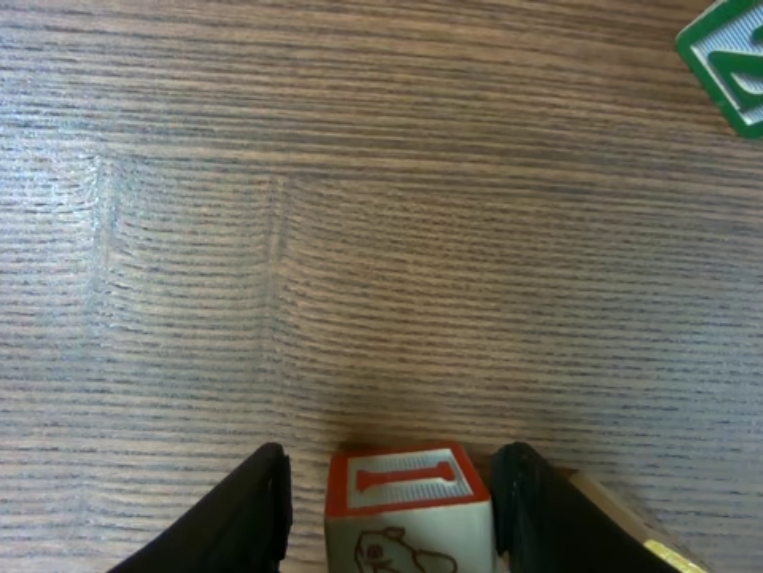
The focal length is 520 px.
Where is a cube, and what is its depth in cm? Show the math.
Location: (407, 502)
Edge pixels: (326, 507), (490, 507)
Apparent size = 490 - 326 = 164 px
Actual size: about 2.9 cm
Distance = focal length * actual size / apparent size = 520 * 2.9 / 164 = 9.2 cm
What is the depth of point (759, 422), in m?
0.13
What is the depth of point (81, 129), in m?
0.11
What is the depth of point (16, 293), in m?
0.11
